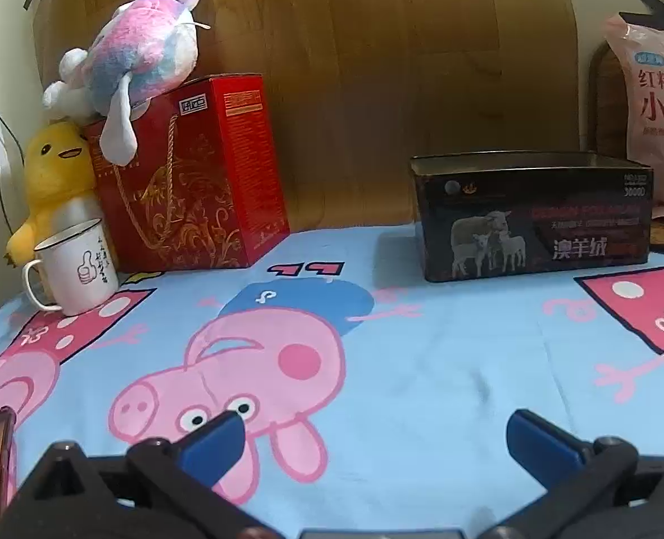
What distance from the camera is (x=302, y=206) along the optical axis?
52.5cm

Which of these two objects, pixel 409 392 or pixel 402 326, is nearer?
pixel 409 392

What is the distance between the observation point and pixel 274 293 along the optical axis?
13.70 inches

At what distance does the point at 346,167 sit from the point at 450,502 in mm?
413

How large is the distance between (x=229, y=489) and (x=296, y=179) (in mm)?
403

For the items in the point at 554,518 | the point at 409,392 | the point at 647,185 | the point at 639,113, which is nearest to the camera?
the point at 554,518

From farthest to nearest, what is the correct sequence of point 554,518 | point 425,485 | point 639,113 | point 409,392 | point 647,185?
point 639,113, point 647,185, point 409,392, point 425,485, point 554,518

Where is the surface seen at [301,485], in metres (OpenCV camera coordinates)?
(-0.015, 0.094, 0.166)

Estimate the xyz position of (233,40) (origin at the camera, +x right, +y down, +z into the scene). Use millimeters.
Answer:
(-127, -284, 453)

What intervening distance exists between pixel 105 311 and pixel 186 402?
0.218 meters

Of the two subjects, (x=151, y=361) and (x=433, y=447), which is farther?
(x=151, y=361)

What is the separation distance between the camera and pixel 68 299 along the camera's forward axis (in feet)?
1.292

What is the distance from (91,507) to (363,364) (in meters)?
0.191

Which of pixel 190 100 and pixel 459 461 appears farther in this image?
pixel 190 100

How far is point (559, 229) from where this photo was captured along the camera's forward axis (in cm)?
28.7

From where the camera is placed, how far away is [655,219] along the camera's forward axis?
13.74 inches

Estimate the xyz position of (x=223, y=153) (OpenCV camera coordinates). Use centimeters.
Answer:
(-10.4, -11.2, 38.2)

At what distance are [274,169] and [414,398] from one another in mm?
336

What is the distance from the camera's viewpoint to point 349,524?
14.4 cm

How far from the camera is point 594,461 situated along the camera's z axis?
71 mm

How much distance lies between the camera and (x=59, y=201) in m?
0.432

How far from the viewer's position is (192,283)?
409 millimetres

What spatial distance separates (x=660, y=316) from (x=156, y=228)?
48.3 centimetres
